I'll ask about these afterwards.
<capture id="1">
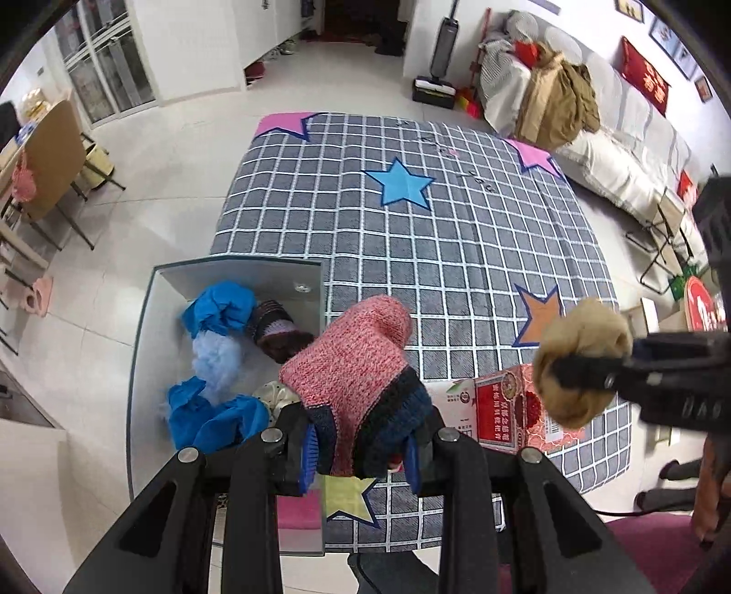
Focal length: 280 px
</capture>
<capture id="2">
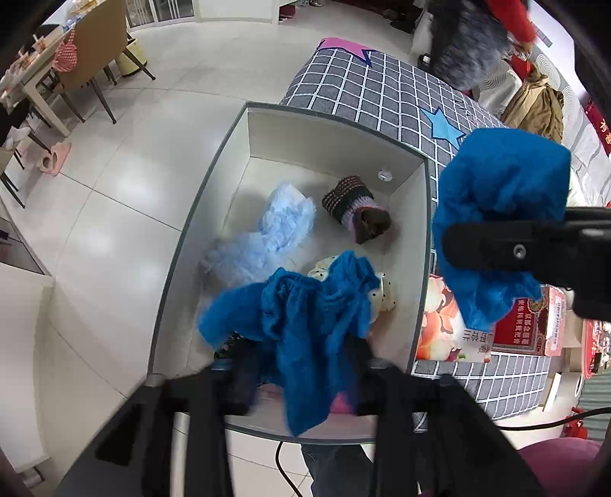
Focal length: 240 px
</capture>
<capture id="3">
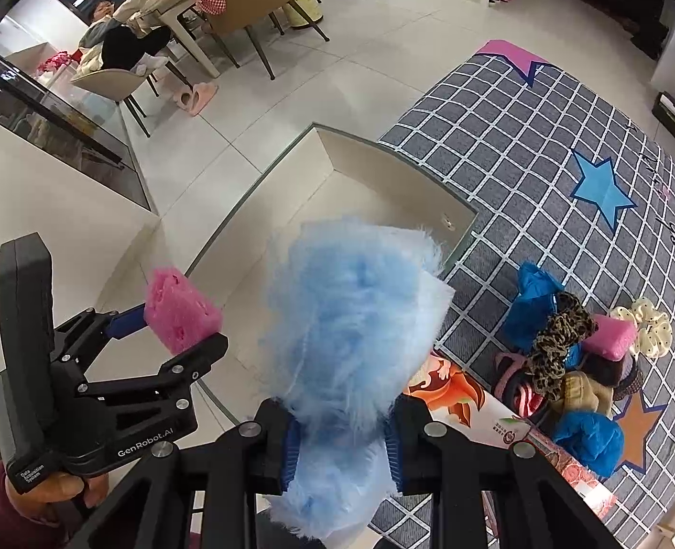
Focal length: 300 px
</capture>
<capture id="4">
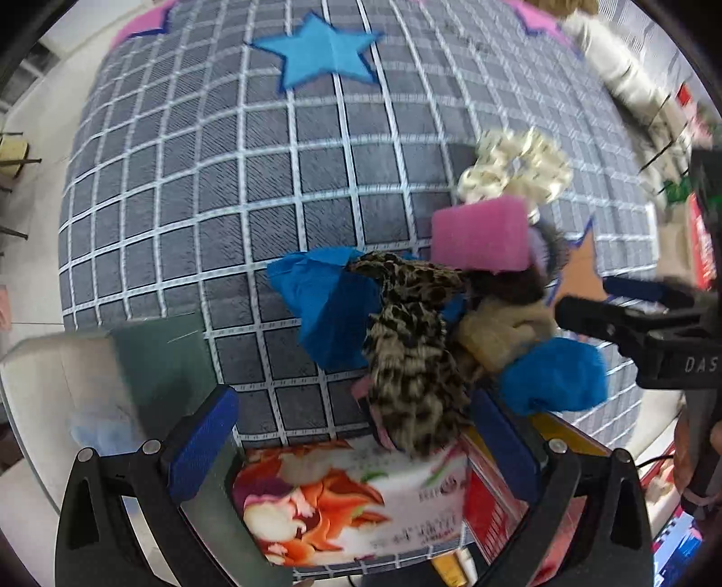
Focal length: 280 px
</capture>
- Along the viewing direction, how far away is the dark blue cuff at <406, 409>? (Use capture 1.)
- 83 mm
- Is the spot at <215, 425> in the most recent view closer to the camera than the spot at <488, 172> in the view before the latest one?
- Yes
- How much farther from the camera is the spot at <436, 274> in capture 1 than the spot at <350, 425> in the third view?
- 305 mm
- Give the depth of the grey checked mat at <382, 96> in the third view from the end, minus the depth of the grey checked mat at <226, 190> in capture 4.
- 183 mm
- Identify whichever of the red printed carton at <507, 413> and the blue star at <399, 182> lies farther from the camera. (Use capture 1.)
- The blue star
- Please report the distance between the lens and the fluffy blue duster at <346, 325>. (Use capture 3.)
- 95 mm
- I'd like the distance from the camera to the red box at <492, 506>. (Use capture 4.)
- 114 mm
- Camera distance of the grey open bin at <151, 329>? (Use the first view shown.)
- 256 mm
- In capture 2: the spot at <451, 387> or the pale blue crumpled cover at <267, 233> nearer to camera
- The spot at <451, 387>
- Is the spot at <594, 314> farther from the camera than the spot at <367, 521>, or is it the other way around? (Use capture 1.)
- The spot at <367, 521>
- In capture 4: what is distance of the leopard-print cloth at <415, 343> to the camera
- 108 mm
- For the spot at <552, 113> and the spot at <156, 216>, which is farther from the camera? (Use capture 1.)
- The spot at <156, 216>
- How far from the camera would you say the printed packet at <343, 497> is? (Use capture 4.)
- 138 mm
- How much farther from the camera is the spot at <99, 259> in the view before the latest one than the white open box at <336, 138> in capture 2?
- 896 mm
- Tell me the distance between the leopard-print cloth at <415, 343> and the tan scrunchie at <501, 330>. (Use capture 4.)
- 90 mm
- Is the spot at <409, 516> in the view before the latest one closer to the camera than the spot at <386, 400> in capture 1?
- No
